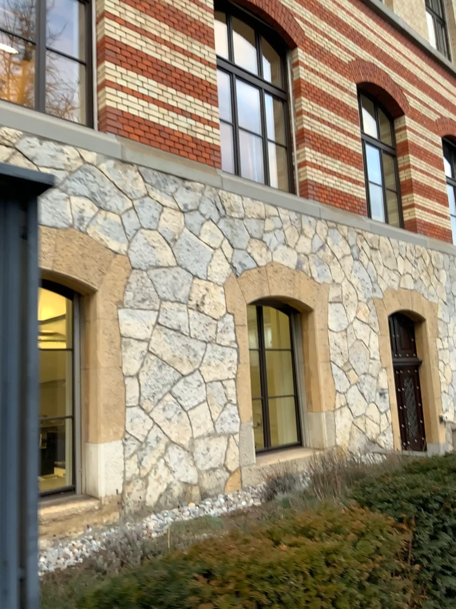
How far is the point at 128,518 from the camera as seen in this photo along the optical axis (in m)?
4.48

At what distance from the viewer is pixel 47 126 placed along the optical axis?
461 cm

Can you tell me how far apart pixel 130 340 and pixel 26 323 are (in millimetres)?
3511

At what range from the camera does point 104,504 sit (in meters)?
4.44

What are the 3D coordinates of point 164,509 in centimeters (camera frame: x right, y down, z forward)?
(-57, 192, 460)

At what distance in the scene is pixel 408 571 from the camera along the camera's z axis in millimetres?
1984

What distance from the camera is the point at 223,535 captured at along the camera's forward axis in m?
1.79

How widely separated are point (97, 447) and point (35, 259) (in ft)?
11.7

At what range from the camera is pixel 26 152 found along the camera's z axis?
4355mm

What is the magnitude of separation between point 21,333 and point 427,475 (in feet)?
6.57

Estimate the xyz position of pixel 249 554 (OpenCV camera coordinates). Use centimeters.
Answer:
(7, 80, 158)

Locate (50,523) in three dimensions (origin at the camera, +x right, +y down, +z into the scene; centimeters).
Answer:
(-147, 187, 419)

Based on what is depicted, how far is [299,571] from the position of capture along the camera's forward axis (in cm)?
157

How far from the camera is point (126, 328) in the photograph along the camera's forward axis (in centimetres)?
479

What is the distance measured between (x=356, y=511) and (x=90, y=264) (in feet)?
11.1

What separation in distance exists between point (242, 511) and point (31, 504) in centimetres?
176

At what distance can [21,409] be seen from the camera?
1.31 metres
